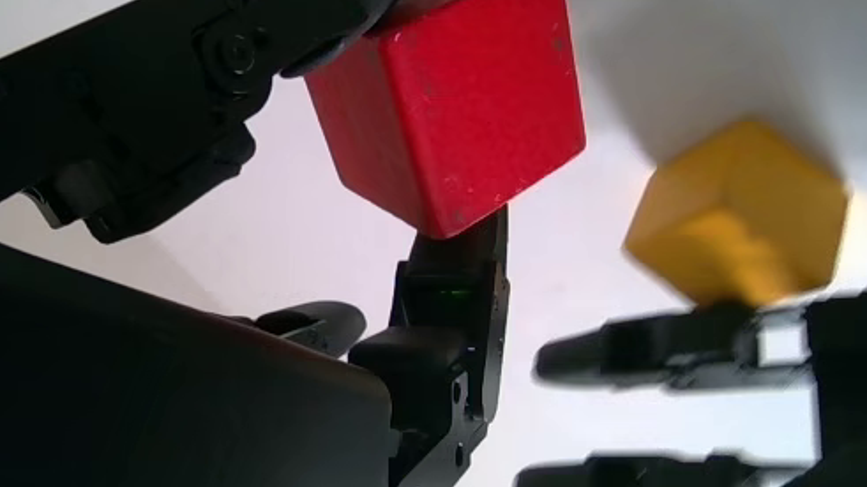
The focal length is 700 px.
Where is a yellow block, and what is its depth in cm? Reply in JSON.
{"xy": [738, 219], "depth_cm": 22.2}
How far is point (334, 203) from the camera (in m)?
0.44
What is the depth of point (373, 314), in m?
0.53
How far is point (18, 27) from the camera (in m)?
0.50
